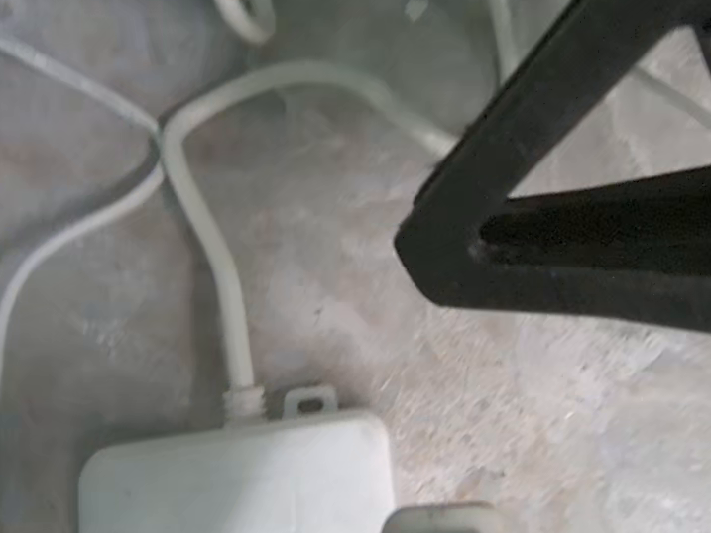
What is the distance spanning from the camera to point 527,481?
0.646ft

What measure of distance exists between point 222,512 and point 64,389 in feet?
0.225

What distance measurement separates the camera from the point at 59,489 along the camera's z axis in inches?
8.14

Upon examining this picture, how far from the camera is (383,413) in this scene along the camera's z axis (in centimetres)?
20.3

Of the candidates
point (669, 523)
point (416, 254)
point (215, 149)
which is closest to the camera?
point (416, 254)

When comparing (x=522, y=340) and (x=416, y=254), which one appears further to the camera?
(x=522, y=340)

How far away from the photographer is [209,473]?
0.175 m

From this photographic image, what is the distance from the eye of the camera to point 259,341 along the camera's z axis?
0.210 meters

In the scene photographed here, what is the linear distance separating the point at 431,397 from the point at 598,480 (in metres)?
0.056

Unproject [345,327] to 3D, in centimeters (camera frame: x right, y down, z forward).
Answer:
(-0.2, 1.7, 20.9)

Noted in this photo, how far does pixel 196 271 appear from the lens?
216mm

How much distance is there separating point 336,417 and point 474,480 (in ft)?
0.170

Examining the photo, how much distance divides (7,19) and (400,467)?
0.187m

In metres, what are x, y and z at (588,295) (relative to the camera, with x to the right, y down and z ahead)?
(0.041, 0.005, 0.112)

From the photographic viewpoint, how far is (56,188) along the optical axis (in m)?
0.224

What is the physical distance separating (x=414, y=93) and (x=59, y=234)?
0.388 ft

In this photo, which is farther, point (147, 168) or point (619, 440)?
point (147, 168)

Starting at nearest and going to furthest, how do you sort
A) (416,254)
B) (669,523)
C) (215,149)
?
(416,254) → (669,523) → (215,149)

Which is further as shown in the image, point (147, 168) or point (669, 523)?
point (147, 168)

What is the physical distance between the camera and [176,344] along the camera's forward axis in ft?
0.695

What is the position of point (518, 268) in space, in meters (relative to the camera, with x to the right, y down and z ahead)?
(0.030, 0.000, 0.118)

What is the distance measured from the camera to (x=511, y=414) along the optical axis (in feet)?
0.659

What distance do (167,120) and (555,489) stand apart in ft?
0.538
